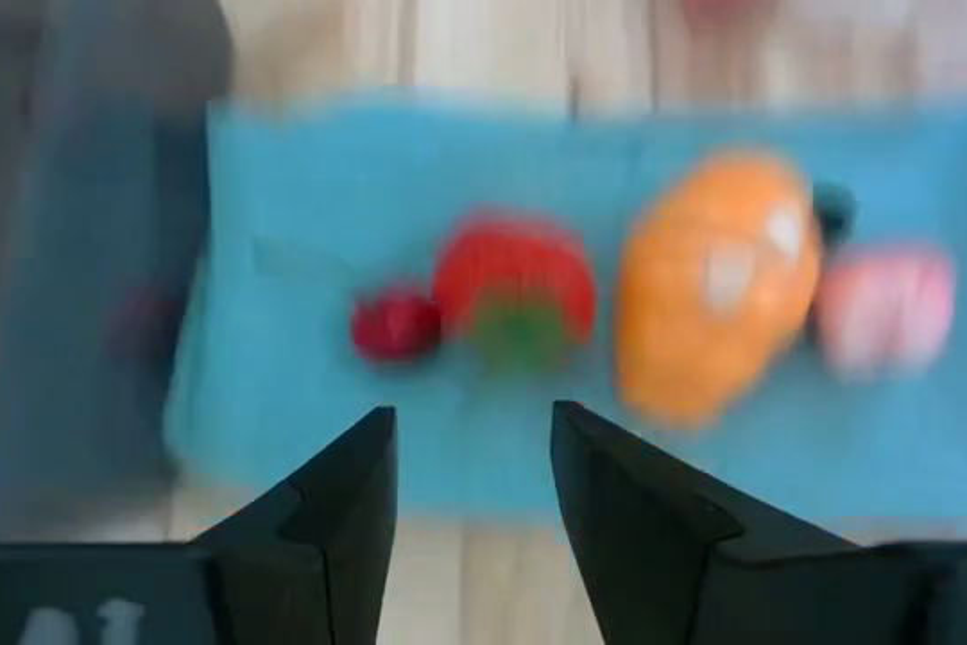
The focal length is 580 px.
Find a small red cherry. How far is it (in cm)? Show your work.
Location: (398, 314)
Edges: (392, 289), (399, 360)
Apparent size = sqrt((399 - 392)**2 + (360 - 289)**2) = 71 px
Actual size ~ 1.9 cm
Depth = focal length * actual size / apparent size = 580 * 1.9 / 71 = 15.5 cm
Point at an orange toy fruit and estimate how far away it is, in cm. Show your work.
Location: (720, 267)
Edges: (617, 390), (805, 183)
Apparent size = sqrt((805 - 617)**2 + (390 - 183)**2) = 280 px
Actual size ~ 6.7 cm
Depth = focal length * actual size / apparent size = 580 * 6.7 / 280 = 13.9 cm
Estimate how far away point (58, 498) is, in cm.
16.8
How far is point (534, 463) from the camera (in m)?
0.15
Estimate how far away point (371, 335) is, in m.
0.15
